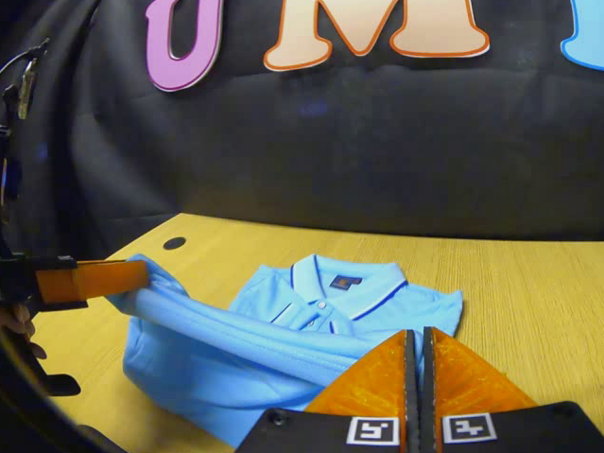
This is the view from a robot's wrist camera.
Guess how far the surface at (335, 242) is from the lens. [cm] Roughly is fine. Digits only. 52
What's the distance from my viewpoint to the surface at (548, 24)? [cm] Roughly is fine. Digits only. 24
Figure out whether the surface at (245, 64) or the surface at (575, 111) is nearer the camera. surface at (575, 111)
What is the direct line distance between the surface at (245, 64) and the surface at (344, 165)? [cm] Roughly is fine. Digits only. 27
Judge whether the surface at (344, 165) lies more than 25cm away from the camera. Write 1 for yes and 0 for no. 1
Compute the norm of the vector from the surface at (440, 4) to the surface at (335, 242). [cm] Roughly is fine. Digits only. 48
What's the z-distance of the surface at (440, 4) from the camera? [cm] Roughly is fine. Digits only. 30
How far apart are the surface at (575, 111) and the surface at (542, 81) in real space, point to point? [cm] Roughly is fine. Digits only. 8
